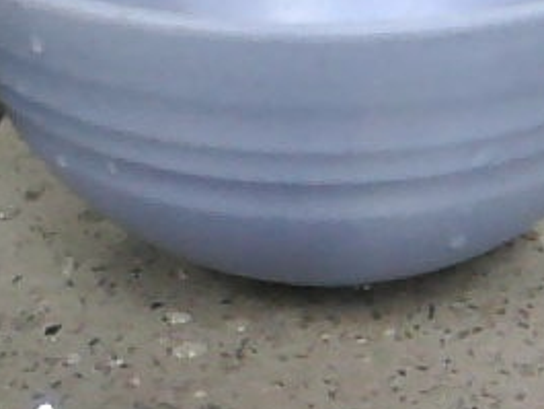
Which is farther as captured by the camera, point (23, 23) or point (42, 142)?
point (42, 142)

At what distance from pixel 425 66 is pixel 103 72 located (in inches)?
1.90

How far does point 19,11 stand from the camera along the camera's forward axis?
15.7cm

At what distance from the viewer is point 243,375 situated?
0.624ft

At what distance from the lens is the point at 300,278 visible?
0.186 m

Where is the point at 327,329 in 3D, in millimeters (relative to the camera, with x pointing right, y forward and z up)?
(11, 201, -25)

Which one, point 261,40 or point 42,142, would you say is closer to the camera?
point 261,40

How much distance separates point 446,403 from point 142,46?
84 mm

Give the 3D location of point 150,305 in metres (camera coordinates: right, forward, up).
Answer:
(-0.025, 0.210, -0.021)

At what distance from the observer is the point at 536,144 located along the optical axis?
0.159m

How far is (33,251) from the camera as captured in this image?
228mm

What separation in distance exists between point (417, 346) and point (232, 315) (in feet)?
0.126

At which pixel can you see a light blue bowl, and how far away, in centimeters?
(323, 60), 14.1 centimeters

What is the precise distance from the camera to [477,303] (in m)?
0.207

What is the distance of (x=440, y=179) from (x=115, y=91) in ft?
0.170

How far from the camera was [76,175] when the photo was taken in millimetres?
184

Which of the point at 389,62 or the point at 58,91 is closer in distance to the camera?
the point at 389,62

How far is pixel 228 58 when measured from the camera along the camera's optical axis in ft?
0.474
